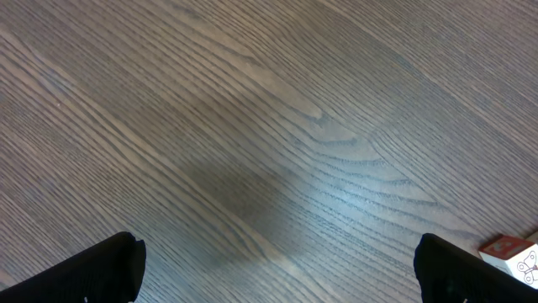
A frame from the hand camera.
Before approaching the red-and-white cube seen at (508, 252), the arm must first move 198 millimeters right and 101 millimeters down.
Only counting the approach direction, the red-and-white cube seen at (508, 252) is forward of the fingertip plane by 94 millimeters.
